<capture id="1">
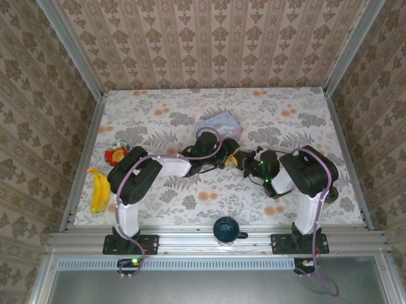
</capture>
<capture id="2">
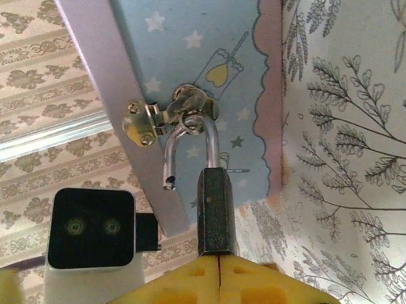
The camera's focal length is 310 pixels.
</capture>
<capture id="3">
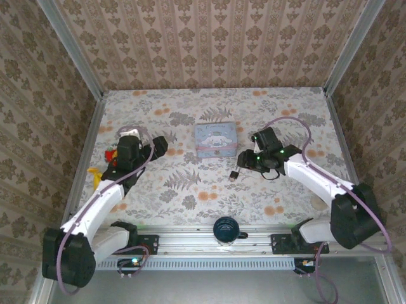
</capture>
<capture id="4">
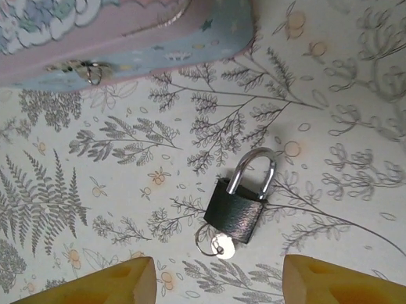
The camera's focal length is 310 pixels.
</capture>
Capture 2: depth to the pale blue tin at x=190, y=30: 11 cm.
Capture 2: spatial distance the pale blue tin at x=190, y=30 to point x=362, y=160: 7 cm.
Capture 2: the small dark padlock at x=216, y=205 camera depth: 10 cm.
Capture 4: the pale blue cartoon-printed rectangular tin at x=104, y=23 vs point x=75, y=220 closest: The pale blue cartoon-printed rectangular tin at x=104, y=23.
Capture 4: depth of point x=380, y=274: 15 cm.
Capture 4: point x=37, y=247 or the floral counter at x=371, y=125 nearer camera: The floral counter at x=371, y=125.
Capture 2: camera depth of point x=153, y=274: 74 cm.
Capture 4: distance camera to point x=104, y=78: 20 cm.
